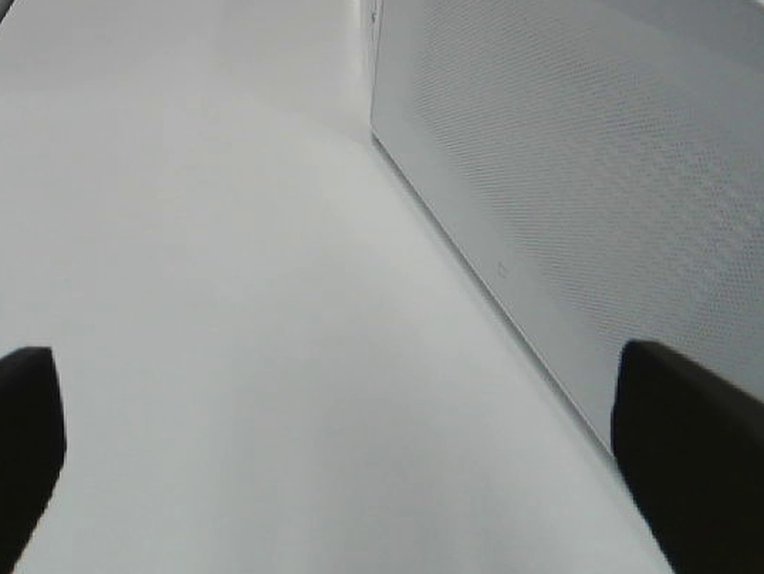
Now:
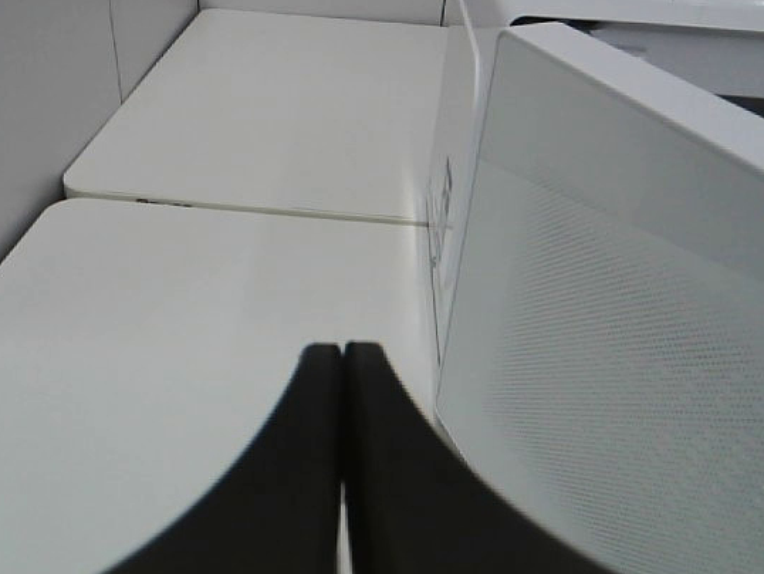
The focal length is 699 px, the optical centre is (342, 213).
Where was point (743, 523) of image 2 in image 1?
[551, 144]
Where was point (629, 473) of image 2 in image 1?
[491, 134]
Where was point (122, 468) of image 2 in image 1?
[129, 180]
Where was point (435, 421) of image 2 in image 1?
[372, 140]
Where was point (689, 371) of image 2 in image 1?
[524, 48]
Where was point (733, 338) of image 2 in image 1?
[547, 17]
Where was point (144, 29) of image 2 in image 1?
out of view
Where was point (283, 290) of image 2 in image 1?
[244, 49]
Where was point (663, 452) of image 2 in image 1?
[510, 111]
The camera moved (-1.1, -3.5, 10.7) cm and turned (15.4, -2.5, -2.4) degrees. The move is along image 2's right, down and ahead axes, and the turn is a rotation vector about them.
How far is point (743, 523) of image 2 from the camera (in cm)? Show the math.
In image 1: (551, 144)
Lens distortion: small
Without the rotation = (551, 144) rotated by (-15.4, 2.5, 2.4) degrees = (586, 343)
Shift in y = 343 - 523 = -180 px
Pixels from centre = 343 - 213 = 130 px
Depth = (focal length * move down - pixels from centre * move ahead) / shift = (699 * (-3.5) - 130 * 10.7) / (-180) = (-2446.5 - 1391) / (-180) = -3837.5 / (-180) = 21.3 cm
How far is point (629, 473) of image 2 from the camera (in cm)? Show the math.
In image 1: (491, 134)
Lens distortion: small
Without the rotation = (491, 134) rotated by (-15.4, 2.5, 2.4) degrees = (524, 330)
Shift in y = 330 - 473 = -143 px
Pixels from centre = 330 - 213 = 117 px
Depth = (focal length * move down - pixels from centre * move ahead) / shift = (699 * (-3.5) - 117 * 10.7) / (-143) = (-2446.5 - 1251.9) / (-143) = -3698.4 / (-143) = 25.9 cm
